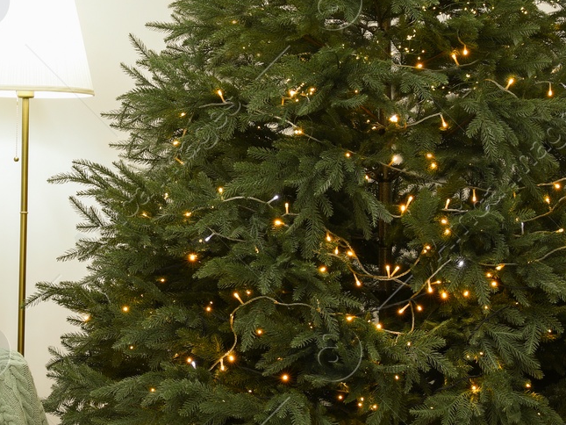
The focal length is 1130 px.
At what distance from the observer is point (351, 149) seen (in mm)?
2428

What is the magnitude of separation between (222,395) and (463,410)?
47 centimetres

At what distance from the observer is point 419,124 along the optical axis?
2399 mm

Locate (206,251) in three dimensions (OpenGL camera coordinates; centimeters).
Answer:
(-17, -9, -248)

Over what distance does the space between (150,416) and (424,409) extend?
1.87ft

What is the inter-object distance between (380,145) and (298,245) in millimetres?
284

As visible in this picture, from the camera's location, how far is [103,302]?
259cm

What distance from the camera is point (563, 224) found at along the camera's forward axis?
2399mm

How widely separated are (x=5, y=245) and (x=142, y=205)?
3.00 ft

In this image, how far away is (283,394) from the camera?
2.34 meters

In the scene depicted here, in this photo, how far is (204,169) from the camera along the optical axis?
245cm

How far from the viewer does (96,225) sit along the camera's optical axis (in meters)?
2.57

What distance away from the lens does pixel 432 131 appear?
2387mm

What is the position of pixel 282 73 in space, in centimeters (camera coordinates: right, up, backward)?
(0, 29, -234)

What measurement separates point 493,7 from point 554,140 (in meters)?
0.31

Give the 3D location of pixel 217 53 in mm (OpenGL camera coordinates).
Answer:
(-148, 357, -2526)

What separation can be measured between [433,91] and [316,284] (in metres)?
0.46

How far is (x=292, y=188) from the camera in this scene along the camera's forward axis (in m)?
2.42
